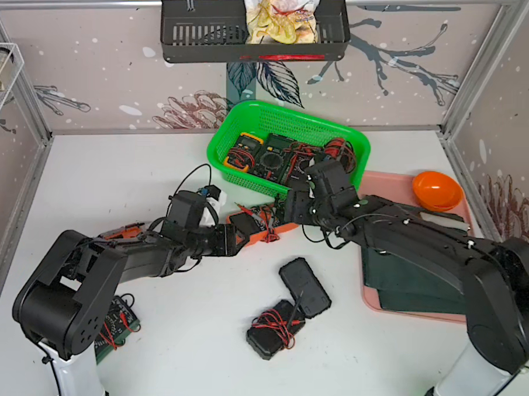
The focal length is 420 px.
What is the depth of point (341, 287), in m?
0.926
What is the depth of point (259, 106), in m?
1.161
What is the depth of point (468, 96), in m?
1.168
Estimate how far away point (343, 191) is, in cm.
72.4
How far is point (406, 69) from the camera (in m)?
1.157
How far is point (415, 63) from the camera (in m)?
1.146
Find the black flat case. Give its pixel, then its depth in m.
(306, 288), 0.887 m
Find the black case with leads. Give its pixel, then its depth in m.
(274, 329), 0.820 m
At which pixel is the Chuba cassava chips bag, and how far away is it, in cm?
(283, 2), 85.1 cm
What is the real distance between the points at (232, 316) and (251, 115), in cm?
54.2
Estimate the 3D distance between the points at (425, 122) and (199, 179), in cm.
82.2
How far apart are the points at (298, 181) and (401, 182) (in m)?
0.280
